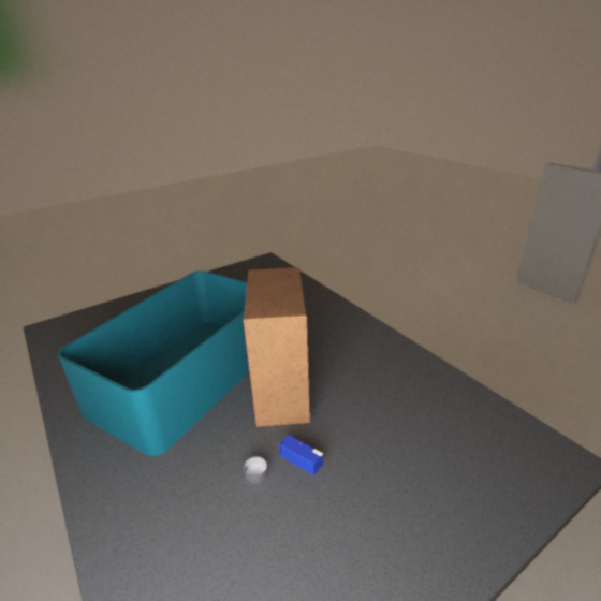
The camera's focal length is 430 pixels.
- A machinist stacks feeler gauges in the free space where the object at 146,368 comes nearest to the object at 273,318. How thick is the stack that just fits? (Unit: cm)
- 0.7 centimeters.
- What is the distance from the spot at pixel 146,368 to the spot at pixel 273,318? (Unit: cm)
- 42.3 centimeters.
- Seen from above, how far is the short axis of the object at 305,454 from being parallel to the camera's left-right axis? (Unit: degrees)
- 53 deg.
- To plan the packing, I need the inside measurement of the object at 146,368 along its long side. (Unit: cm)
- 37.4 centimeters.
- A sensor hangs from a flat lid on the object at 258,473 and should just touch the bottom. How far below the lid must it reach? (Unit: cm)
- 1.6 centimeters.
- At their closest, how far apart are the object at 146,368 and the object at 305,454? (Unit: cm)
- 18.1 centimeters.
